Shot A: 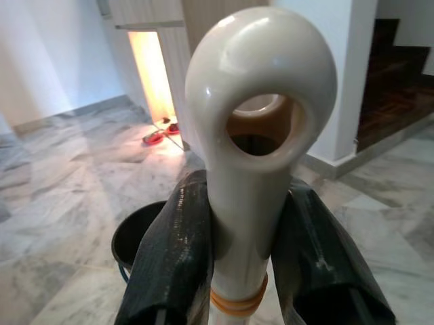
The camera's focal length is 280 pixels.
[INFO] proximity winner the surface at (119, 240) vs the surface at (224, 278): the surface at (224, 278)
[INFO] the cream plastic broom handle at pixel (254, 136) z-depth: 0.069 m
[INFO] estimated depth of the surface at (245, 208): 0.066 m
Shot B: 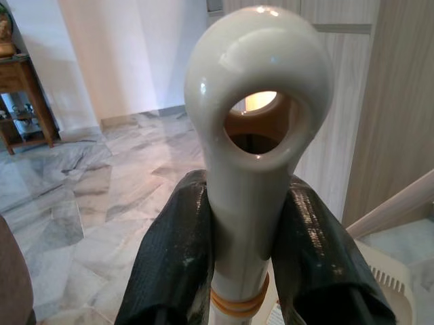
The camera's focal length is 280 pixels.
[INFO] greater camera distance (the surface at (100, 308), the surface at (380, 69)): the surface at (100, 308)
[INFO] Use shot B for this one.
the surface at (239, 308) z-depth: 0.097 m
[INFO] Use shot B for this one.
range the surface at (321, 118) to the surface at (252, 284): 0.058 m
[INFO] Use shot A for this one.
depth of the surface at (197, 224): 0.064 m
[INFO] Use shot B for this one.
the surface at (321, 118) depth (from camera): 0.064 m
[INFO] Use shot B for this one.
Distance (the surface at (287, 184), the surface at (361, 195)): 1.010 m
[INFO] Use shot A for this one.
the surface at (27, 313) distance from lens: 0.939 m
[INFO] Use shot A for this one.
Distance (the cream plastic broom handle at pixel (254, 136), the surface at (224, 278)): 0.050 m
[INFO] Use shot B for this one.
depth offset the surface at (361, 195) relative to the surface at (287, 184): 0.888 m
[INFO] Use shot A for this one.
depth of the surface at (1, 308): 0.973 m
